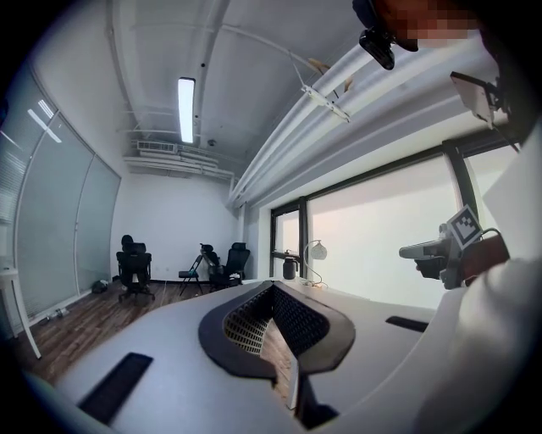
The range from the camera to the spot at pixel [165, 286] is 7.1 feet.
The nearer to the camera, of the spot at pixel [315, 249] and the spot at pixel [319, 272], is the spot at pixel [315, 249].
The distance from the spot at pixel [319, 272] to the spot at pixel [296, 153] is 4.7 feet.
